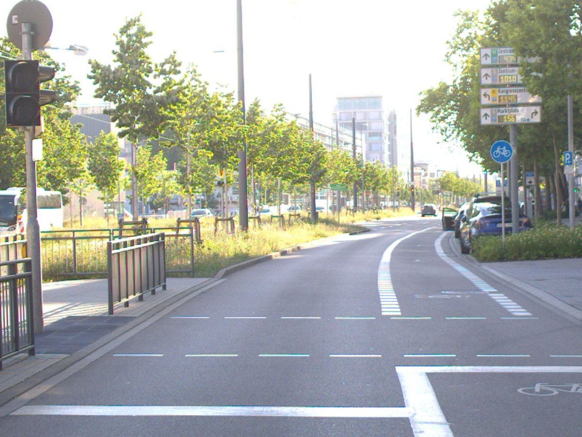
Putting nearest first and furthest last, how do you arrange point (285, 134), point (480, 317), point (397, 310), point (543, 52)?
point (480, 317) < point (397, 310) < point (543, 52) < point (285, 134)

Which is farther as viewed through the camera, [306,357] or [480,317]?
[480,317]

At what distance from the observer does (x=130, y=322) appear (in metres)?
19.6

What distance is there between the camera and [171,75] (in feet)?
114

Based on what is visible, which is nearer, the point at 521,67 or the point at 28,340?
the point at 28,340

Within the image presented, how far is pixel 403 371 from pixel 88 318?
22.5 feet

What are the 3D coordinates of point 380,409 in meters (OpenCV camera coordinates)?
(0.65, 1.38, 11.84)

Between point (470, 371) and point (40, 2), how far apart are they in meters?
7.23

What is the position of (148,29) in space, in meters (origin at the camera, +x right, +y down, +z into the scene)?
(-3.00, -3.96, 34.54)

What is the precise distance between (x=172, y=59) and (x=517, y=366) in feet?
68.5

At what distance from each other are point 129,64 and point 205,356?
18645 millimetres

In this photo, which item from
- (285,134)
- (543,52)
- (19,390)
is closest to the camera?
(19,390)

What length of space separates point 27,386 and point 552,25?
33.4 metres

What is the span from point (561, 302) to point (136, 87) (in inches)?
523

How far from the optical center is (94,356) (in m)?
15.9

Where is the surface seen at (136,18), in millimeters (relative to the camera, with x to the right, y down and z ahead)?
(-3251, -4177, 34450)

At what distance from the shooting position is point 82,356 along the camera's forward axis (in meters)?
15.9

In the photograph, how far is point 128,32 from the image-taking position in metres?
34.6

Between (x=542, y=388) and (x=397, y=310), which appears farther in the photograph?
(x=397, y=310)

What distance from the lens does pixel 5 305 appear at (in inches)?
566

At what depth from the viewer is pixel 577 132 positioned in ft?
175

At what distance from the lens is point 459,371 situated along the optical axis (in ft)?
47.3

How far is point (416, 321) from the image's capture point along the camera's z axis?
2031 cm
